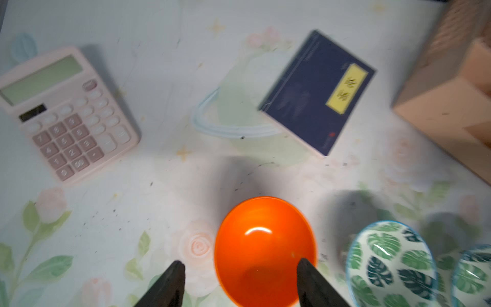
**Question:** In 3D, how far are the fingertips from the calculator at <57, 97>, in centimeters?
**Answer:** 31.4 centimeters

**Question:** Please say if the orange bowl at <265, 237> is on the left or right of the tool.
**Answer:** right

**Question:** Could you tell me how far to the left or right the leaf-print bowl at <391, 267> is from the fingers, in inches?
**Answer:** right by 9.0 inches

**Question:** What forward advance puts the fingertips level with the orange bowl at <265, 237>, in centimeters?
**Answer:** 11.1 centimeters

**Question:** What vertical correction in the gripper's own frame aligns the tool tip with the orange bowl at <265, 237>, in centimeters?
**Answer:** down by 11.4 centimeters

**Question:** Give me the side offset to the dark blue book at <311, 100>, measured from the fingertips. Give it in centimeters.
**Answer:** right by 11.9 centimeters

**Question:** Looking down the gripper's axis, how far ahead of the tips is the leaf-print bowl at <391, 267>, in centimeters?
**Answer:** 10.2 centimeters

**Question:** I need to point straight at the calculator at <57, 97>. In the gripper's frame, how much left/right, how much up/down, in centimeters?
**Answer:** left by 24.9 centimeters; up by 5.5 centimeters

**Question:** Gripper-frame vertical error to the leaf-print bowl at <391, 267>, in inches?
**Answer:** down by 6.5 inches

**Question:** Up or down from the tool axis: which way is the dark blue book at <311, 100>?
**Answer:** up

